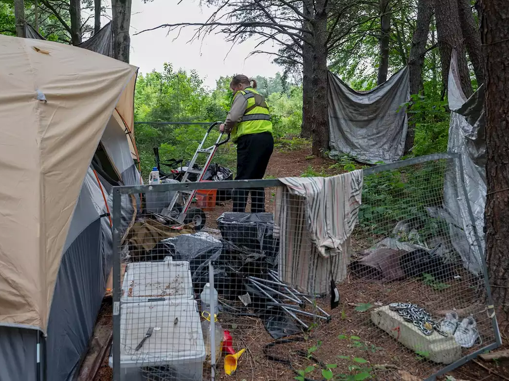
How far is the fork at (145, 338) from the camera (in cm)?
227.0
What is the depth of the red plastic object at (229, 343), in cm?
260.2
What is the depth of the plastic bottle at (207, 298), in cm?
288.3
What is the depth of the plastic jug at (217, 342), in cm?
260.0
